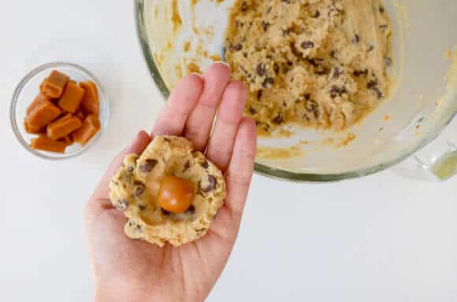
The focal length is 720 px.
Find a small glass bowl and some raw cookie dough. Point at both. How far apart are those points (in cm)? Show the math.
Small glass bowl: pixel (31, 93), depth ≈ 57.5 cm
Raw cookie dough: pixel (147, 187), depth ≈ 48.7 cm
Offset across the image ≈ 12.5 cm
Depth offset = 57.5 - 48.7 = 8.8 cm
Straight-line distance = √(offset across the image² + depth offset²) = √(12.5² + 8.8²) = 15.3 cm
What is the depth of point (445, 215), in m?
0.57
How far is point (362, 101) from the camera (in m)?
0.54
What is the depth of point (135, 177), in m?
0.48
